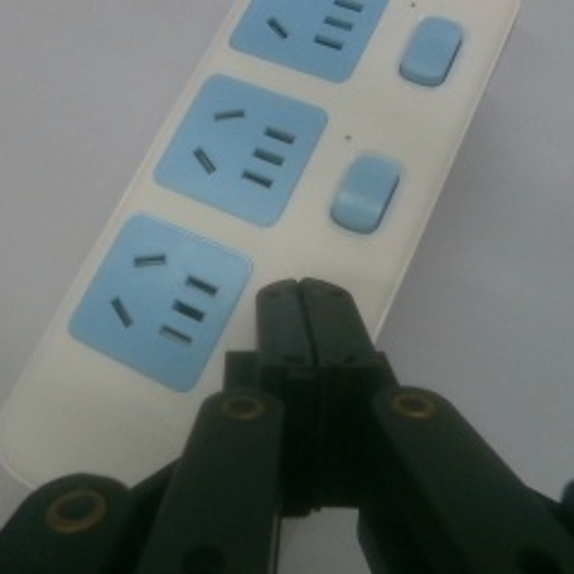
Query: need distance the strip at [106, 395] to the blue rocker switch at [367, 192]
Result: Approximately 7.6 cm.
Query: What does the blue rocker switch at [367, 192] measure across?
Result: Approximately 1.2 cm.
